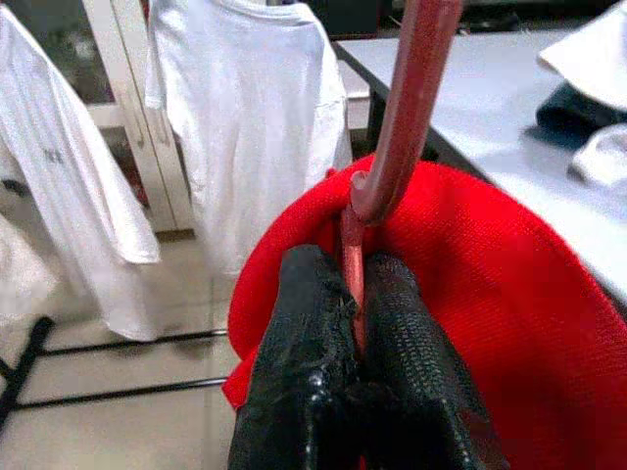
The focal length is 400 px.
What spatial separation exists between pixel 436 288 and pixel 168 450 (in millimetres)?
837

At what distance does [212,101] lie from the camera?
552 mm

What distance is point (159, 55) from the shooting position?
1.816 ft

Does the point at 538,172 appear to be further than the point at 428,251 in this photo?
Yes

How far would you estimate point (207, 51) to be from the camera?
1.677 ft

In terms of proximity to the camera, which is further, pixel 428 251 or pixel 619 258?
pixel 619 258

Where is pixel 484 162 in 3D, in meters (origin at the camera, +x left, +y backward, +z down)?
(-0.114, -0.261, -0.046)

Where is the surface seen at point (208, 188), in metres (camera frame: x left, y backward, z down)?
(0.171, -0.640, -0.069)

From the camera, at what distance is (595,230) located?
0.205m

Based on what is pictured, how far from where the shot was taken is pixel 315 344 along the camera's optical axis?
0.059 metres

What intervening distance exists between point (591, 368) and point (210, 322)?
95.6cm

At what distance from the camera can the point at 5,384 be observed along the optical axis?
2.696 feet

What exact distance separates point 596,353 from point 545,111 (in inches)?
10.46

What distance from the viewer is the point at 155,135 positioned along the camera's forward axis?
1.017m

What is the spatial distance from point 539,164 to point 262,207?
0.416m

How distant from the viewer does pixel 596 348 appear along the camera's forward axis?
7.8 centimetres

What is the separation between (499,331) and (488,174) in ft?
0.595

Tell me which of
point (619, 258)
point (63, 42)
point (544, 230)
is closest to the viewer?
point (544, 230)

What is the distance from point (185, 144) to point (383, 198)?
1.981ft

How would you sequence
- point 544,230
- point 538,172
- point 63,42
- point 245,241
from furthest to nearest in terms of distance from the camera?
point 63,42, point 245,241, point 538,172, point 544,230

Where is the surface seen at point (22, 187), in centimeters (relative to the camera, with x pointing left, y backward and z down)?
(41.9, -56.4, -6.2)

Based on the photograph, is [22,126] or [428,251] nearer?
[428,251]

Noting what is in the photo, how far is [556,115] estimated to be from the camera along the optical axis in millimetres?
291
